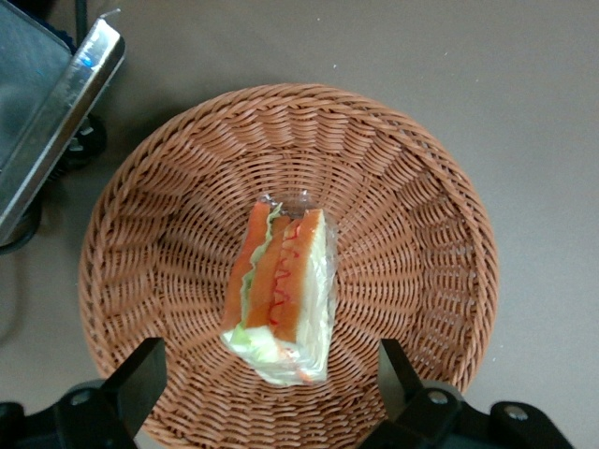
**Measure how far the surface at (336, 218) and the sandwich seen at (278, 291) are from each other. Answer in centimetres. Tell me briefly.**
~10.6 cm

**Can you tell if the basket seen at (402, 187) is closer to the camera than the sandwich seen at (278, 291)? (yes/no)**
no

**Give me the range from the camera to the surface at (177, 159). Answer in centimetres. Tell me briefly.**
24.8 cm, roughly.

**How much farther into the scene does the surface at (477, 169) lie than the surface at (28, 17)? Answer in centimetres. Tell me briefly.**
Roughly 8.1 cm farther from the camera.

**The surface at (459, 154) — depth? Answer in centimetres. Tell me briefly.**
It's 29.6 cm away.

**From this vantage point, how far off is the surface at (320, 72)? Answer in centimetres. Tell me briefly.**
The depth is 28.0 cm.

